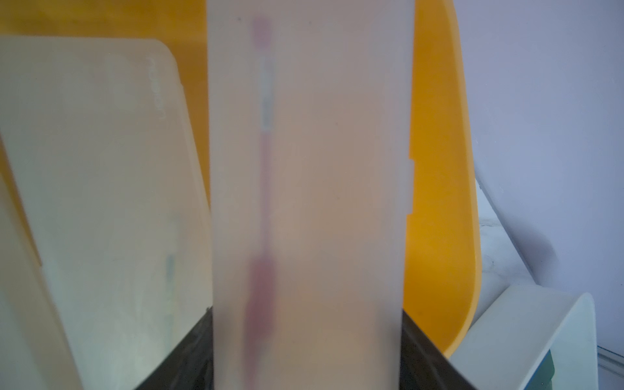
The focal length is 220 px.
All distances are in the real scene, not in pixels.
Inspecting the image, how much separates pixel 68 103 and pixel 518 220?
19.08 inches

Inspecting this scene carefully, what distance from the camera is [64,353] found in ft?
0.341

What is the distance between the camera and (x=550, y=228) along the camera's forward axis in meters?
0.300

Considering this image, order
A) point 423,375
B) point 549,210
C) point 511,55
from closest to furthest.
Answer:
1. point 423,375
2. point 511,55
3. point 549,210

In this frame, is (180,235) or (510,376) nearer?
(180,235)

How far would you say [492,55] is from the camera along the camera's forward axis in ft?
0.642

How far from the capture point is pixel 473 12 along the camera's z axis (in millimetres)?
182

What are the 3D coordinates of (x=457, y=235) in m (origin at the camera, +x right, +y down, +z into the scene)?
(0.118, 0.032, 0.171)

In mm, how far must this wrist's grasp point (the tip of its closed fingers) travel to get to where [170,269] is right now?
80

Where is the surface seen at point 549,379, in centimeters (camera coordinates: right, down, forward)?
(37.5, 27.1, 33.7)

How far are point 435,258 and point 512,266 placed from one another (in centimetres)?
25.7

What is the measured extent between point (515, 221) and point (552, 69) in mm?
232

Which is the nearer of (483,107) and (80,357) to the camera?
(80,357)

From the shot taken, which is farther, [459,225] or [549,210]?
[549,210]

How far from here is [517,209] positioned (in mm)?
309

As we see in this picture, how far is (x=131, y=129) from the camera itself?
109 mm

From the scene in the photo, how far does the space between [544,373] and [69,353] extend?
1.805ft

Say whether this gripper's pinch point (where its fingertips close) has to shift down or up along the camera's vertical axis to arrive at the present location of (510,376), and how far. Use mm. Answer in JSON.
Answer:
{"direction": "down", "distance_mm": 119}

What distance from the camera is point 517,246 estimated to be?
1.207 ft

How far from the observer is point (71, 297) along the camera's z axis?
10.3cm

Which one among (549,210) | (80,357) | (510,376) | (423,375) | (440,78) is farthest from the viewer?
(549,210)

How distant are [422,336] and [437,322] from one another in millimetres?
123

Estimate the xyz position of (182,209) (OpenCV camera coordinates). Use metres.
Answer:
(-0.069, 0.009, 0.121)

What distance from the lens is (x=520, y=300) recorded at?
28.2 centimetres

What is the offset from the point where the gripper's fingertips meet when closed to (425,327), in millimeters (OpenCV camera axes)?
(89, 44, 69)

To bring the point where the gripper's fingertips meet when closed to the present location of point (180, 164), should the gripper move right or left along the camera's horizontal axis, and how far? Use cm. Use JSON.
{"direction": "left", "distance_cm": 6.9}

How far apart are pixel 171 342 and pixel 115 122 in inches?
4.50
